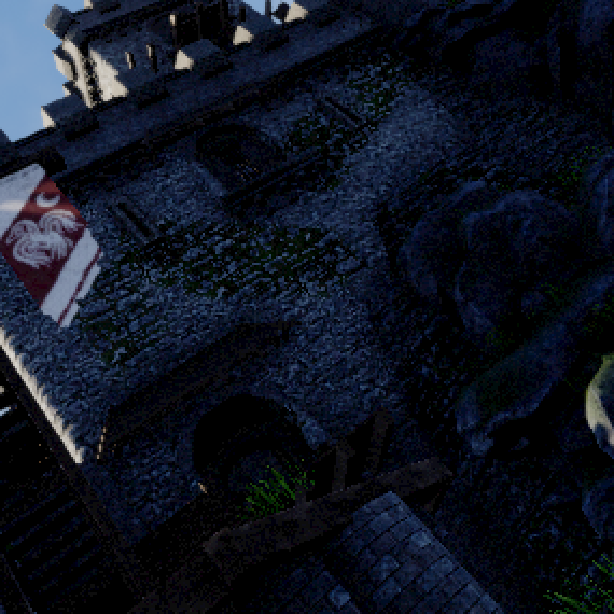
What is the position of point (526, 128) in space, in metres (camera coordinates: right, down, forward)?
(8.35, -6.88, 25.42)

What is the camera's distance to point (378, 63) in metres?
28.4

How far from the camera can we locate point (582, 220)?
17458 mm

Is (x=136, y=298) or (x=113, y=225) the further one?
(x=113, y=225)

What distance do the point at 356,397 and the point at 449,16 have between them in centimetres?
1738

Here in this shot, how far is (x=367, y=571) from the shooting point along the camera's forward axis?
768 cm

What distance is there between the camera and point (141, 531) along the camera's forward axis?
1726 cm

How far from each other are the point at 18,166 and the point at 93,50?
3196 cm

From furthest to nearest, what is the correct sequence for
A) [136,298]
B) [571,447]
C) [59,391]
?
1. [136,298]
2. [59,391]
3. [571,447]

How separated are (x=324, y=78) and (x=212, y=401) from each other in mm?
14921

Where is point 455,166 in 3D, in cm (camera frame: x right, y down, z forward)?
(533, -511, 2418)

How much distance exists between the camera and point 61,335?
67.0 feet

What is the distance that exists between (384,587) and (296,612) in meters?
1.06

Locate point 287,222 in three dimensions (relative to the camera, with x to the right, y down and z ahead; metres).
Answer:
(-0.64, -2.95, 23.10)

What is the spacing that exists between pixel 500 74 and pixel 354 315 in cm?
1304

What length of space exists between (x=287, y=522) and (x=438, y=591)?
6.18ft

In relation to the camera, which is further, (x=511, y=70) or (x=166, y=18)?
(x=166, y=18)

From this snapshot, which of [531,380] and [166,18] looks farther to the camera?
[166,18]

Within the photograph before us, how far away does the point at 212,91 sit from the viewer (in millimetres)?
26413

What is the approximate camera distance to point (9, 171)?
9.55 metres

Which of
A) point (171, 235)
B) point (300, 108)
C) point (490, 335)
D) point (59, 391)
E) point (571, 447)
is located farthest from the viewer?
point (300, 108)

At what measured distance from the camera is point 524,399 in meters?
14.0

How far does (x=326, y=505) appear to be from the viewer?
26.0 feet
